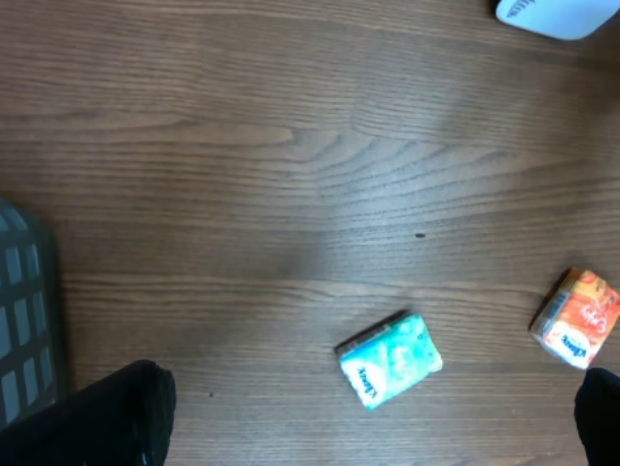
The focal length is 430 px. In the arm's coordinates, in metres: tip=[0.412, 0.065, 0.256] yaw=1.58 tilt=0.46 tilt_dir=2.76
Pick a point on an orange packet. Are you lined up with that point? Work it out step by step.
Orange packet: pixel (576, 320)
Where the gripper would land: (311, 265)
Offset right in the picture ~ 0.226 m
Offset up in the picture ~ -0.046 m
Picture right, in the arm's axes = (cos(yaw), sin(yaw)) = (cos(1.58), sin(1.58)) = (-0.009, 1.000)
Picture up, in the arm's axes = (-sin(yaw), cos(yaw)) = (-1.000, -0.009)
Move = offset right * picture right + offset up * picture up = 0.226 * (-0.009, 1.000) + (-0.046) * (-1.000, -0.009) = (0.044, 0.226) m
Target = tip + move = (0.412, 0.065) + (0.044, 0.226) = (0.456, 0.291) m
Length of the move = sqrt(0.044**2 + 0.226**2) = 0.230 m
Lined up (within 0.02 m)? 0.230 >= 0.02, so no
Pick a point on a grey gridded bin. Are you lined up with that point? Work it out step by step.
Grey gridded bin: pixel (7, 338)
Where the gripper would land: (311, 265)
Offset right in the picture ~ -0.172 m
Offset up in the picture ~ -0.030 m
Picture right, in the arm's axes = (cos(yaw), sin(yaw)) = (cos(1.58), sin(1.58)) = (-0.009, 1.000)
Picture up, in the arm's axes = (-sin(yaw), cos(yaw)) = (-1.000, -0.009)
Move = offset right * picture right + offset up * picture up = -0.172 * (-0.009, 1.000) + (-0.030) * (-1.000, -0.009) = (0.032, -0.172) m
Target = tip + move = (0.412, 0.065) + (0.032, -0.172) = (0.444, -0.107) m
Length of the move = sqrt(0.032**2 + (-0.172)**2) = 0.175 m
Lined up (within 0.02 m)? 0.175 >= 0.02, so no
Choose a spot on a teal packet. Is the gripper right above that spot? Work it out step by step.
Teal packet: pixel (390, 358)
Where the gripper would land: (311, 265)
Offset right in the picture ~ 0.062 m
Offset up in the picture ~ -0.073 m
Picture right, in the arm's axes = (cos(yaw), sin(yaw)) = (cos(1.58), sin(1.58)) = (-0.009, 1.000)
Picture up, in the arm's axes = (-sin(yaw), cos(yaw)) = (-1.000, -0.009)
Move = offset right * picture right + offset up * picture up = 0.062 * (-0.009, 1.000) + (-0.073) * (-1.000, -0.009) = (0.072, 0.063) m
Target = tip + move = (0.412, 0.065) + (0.072, 0.063) = (0.484, 0.128) m
Length of the move = sqrt(0.072**2 + 0.063**2) = 0.096 m
Lined up (within 0.02 m)? 0.096 >= 0.02, so no
